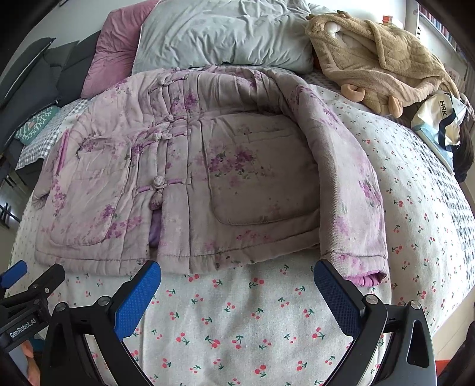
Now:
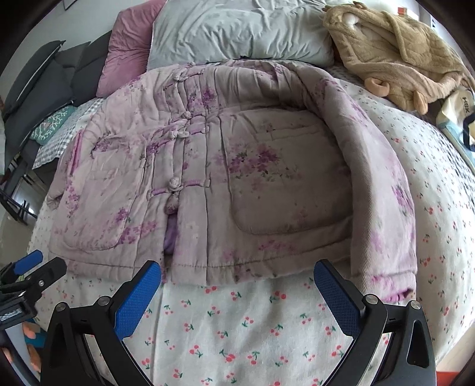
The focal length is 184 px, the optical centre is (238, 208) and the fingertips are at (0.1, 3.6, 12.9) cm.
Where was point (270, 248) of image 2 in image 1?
[246, 237]
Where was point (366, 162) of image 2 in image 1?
[331, 158]
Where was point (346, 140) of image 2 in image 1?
[315, 140]
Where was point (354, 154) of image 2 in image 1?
[321, 152]
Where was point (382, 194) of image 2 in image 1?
[348, 186]
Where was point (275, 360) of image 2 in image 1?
[258, 343]
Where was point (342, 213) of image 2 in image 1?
[312, 206]
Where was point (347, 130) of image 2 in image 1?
[316, 131]
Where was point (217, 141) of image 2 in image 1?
[198, 143]
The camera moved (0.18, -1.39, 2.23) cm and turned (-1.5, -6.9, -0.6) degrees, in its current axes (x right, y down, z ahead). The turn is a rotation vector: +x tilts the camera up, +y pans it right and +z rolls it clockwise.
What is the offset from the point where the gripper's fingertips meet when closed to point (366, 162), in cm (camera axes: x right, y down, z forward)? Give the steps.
Match in image 1: (331, 158)
Lens distortion: too large to triangulate
Estimated depth ≈ 15.9 cm
Right of the camera ≈ 13.8 cm
Down from the camera ≈ -5.0 cm
From the fingertips = (right, down, depth) − fingertips = (13.8, -5.0, 15.9) − (0.1, 3.6, 12.9) = (13.7, -8.6, 3.0) cm
Is that point where the fingertips would close? no
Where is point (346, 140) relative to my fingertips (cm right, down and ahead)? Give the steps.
Match in image 1: (315, 140)
Lens distortion: too large to triangulate
Estimated depth ≈ 19.0 cm
Right of the camera ≈ 13.6 cm
Down from the camera ≈ -8.5 cm
From the fingertips = (right, down, depth) − fingertips = (13.6, -8.5, 19.0) − (0.1, 3.6, 12.9) = (13.5, -12.1, 6.1) cm
Is that point where the fingertips would close? no
